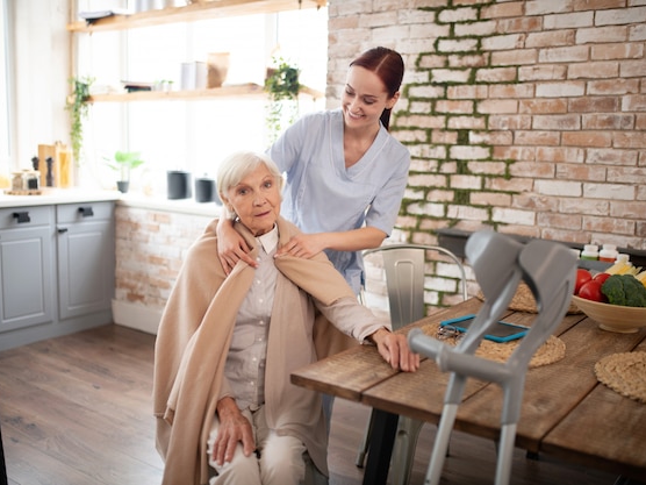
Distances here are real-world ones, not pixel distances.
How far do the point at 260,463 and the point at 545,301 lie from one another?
37.0 inches

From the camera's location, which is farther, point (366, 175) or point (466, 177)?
point (466, 177)

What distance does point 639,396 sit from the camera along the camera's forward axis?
1.32 m

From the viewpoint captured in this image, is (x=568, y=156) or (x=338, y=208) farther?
(x=568, y=156)

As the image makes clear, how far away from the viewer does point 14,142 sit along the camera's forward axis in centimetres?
465

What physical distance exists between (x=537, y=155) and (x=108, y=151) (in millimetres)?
3124

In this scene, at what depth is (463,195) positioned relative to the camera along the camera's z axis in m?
3.22

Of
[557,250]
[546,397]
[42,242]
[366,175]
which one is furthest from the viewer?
[42,242]

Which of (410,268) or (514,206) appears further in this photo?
(514,206)

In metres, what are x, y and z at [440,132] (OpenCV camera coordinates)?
(0.58, -0.54, 3.25)

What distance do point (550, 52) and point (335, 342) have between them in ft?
5.88

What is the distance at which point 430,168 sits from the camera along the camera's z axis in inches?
130

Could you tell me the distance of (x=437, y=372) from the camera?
4.76 ft

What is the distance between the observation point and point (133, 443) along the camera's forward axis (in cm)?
274

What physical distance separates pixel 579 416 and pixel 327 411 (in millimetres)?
1067

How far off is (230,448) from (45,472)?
1.23 meters

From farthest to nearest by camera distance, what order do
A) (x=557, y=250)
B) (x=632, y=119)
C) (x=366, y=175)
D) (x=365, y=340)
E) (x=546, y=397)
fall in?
1. (x=632, y=119)
2. (x=366, y=175)
3. (x=365, y=340)
4. (x=546, y=397)
5. (x=557, y=250)

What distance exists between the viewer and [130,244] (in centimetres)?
442

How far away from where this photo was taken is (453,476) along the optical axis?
2.55m

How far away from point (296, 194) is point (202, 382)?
2.86 feet

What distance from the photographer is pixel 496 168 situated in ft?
10.2

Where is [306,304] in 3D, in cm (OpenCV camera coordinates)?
(-5, 18, 190)

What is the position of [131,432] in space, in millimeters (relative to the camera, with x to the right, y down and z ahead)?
(-821, 814, 2848)
